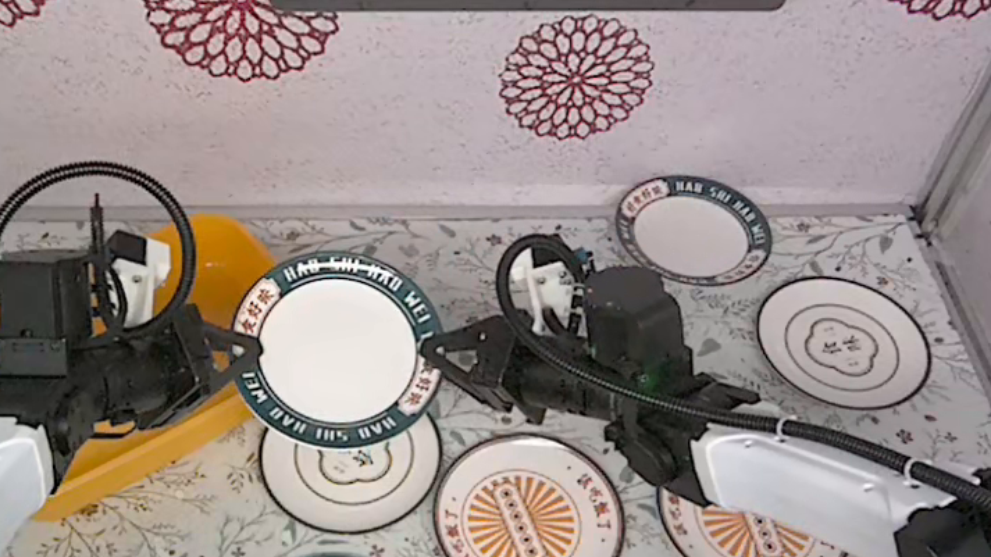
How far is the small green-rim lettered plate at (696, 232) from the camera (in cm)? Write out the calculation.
Actual span ≈ 18.9 cm
Opposite edges: (623, 196), (769, 269)
Span in the image = √((769 − 623)² + (269 − 196)²) = 163 px
Focal length ≈ 1030 px
Distance = focal length × actual span / span in the image = 1030 × 18.9 / 163 = 119.4 cm
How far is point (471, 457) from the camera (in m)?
1.014
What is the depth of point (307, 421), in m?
0.830
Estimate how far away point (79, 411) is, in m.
0.660
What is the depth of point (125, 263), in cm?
79.7
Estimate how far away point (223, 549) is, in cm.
96.8
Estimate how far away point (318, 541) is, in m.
0.970
